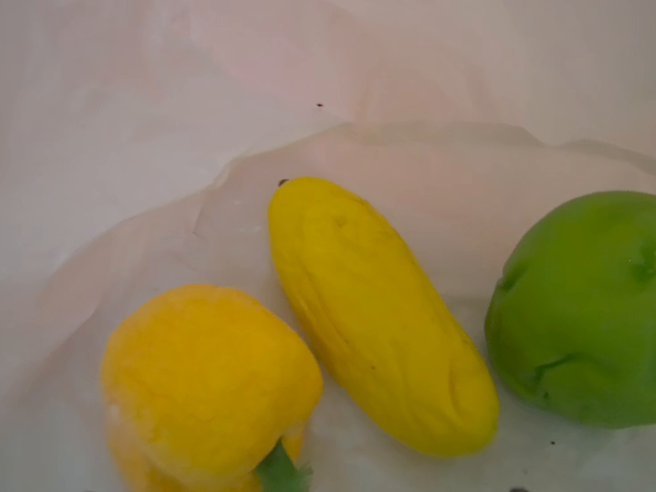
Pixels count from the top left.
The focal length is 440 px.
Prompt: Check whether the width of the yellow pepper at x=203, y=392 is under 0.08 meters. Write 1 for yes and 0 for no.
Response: 1

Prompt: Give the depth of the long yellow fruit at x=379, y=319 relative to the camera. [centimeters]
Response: Roughly 15.2 centimeters

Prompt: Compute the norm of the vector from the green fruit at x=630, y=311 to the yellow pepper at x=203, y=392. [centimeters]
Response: Roughly 12.3 centimeters

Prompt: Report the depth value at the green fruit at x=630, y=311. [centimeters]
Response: Roughly 12.6 centimeters

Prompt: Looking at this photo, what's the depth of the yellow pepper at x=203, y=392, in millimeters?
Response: Roughly 121 millimeters

